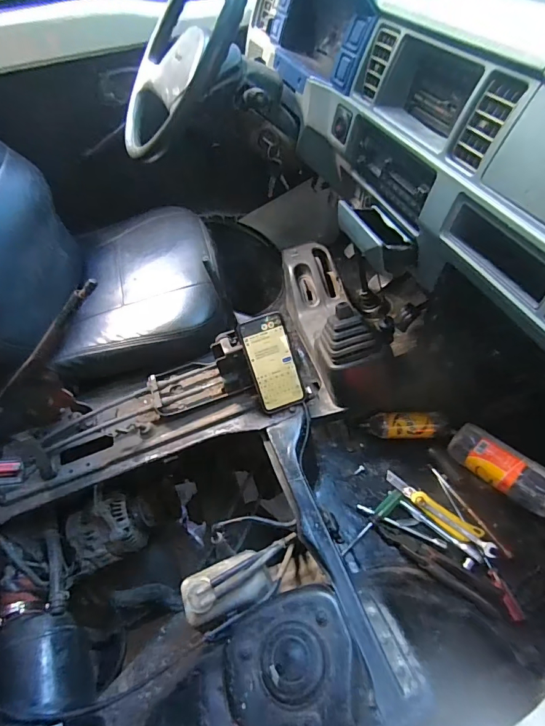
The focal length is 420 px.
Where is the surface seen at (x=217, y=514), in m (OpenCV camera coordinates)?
(-0.131, 0.361, 1.002)

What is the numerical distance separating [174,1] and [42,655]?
1.07 metres

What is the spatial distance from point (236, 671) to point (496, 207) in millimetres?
605

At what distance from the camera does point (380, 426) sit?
0.89 meters

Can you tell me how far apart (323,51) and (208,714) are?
3.344 ft

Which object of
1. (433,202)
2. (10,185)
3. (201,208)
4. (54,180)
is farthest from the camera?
(201,208)

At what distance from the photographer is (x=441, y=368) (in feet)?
2.85

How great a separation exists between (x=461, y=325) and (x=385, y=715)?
0.64 metres

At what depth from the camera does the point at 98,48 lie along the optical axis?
0.84m

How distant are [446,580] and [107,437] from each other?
613mm

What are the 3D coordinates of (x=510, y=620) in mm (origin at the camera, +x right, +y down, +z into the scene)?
(379, 412, 672)

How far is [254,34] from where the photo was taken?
862 mm

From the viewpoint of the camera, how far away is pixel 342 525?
31.43 inches

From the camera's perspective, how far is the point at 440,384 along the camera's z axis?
0.88 m

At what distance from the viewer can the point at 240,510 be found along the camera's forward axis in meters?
0.95

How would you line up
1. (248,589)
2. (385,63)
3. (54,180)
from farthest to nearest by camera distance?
(54,180) > (248,589) > (385,63)

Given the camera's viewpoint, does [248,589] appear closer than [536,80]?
No

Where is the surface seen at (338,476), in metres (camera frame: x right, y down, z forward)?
(0.134, 0.232, 0.861)

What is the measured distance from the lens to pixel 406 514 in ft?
2.64

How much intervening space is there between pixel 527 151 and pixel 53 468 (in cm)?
77.8

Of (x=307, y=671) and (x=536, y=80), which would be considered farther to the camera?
(x=307, y=671)

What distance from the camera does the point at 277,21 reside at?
0.77m

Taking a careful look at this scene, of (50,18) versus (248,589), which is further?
(50,18)
